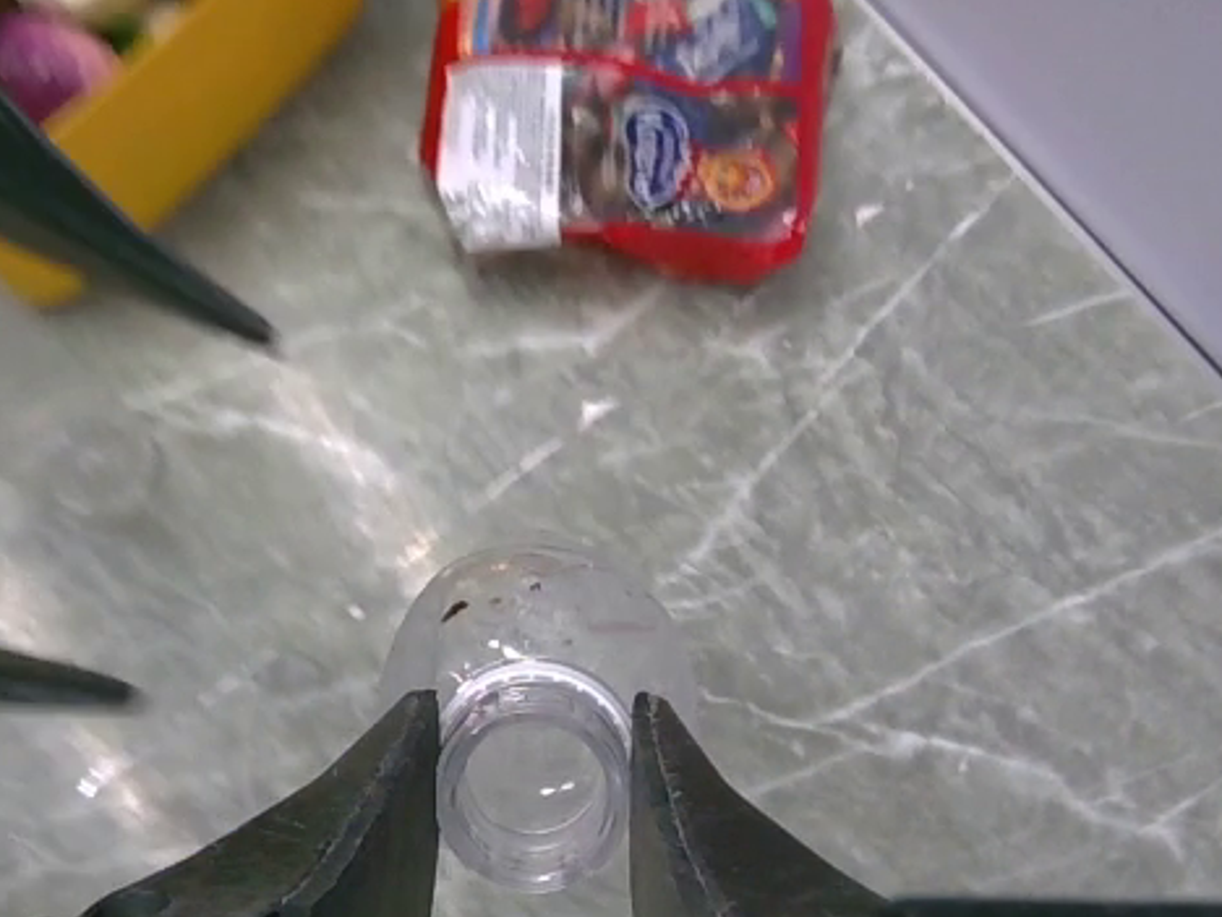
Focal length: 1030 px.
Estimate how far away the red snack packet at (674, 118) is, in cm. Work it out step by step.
Actual span ~ 20.0 cm
Endpoints: (430, 91), (819, 135)
Span in pixels = sqrt((819 - 430)**2 + (135 - 91)**2) = 391 px
Distance from the camera = focal length * actual span / span in pixels = 1030 * 20.0 / 391 = 52.7 cm
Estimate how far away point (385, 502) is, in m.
0.53
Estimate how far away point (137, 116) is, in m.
0.46
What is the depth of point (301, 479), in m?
0.53
